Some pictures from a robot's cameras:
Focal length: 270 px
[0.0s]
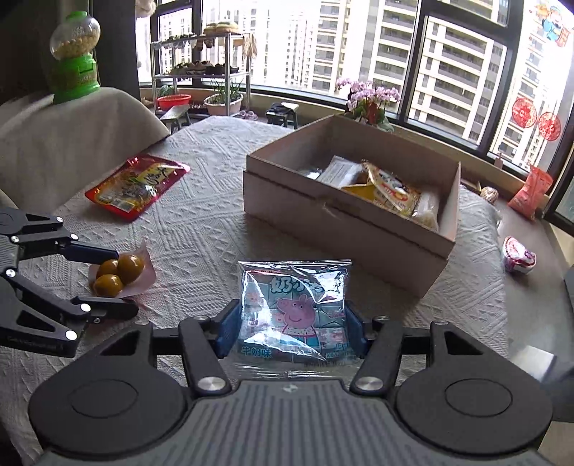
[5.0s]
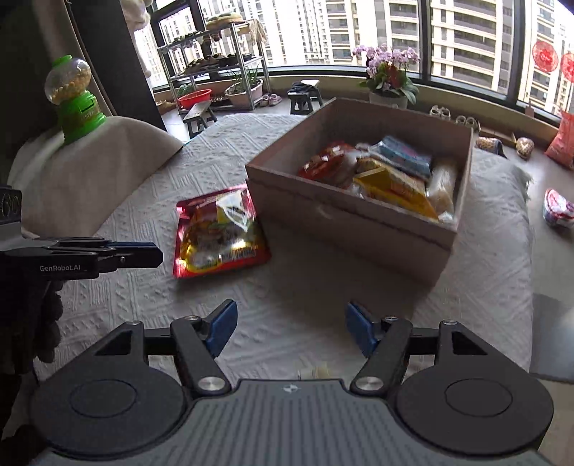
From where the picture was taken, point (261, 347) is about 20 centimeters away.
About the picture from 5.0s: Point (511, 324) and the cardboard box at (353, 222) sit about 17 centimeters from each other.
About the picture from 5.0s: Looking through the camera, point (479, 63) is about 121 centimeters away.
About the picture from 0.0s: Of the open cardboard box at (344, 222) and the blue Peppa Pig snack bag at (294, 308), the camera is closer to the blue Peppa Pig snack bag.
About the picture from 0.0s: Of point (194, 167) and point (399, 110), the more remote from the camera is point (399, 110).
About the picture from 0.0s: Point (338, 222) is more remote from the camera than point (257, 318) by 10 centimeters.
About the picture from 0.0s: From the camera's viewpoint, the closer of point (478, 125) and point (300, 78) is point (478, 125).
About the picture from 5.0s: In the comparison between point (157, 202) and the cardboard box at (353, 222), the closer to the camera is the cardboard box at (353, 222).
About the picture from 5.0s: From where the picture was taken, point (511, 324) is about 17 centimeters away.
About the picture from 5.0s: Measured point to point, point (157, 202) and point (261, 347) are 27 centimeters apart.
